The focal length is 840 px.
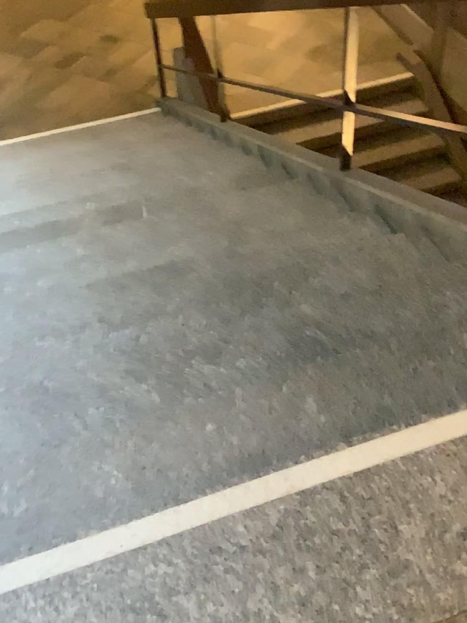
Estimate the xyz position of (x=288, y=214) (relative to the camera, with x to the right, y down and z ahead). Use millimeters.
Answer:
(210, -370, 3179)

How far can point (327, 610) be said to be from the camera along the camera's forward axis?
139cm

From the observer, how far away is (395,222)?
2.81m

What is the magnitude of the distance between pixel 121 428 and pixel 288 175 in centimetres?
205

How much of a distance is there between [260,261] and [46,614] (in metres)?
1.54

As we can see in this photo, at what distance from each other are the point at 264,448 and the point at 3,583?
571mm

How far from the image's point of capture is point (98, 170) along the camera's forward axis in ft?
15.3

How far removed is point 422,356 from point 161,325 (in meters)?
0.80

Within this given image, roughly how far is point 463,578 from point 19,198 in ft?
11.4

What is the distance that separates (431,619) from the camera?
1363mm

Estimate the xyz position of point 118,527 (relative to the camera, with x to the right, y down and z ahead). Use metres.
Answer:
(-0.20, 0.38, 1.53)

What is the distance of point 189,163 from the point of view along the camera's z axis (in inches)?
172

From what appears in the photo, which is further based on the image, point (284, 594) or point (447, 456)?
point (447, 456)

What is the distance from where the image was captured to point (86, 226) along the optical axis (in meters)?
3.61

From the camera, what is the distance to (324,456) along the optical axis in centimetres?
160

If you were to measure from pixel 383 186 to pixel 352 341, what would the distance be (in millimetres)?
996

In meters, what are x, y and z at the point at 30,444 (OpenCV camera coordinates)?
(-0.45, 0.30, 1.94)

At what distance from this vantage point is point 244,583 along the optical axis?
1430 millimetres

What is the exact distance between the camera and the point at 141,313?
253cm
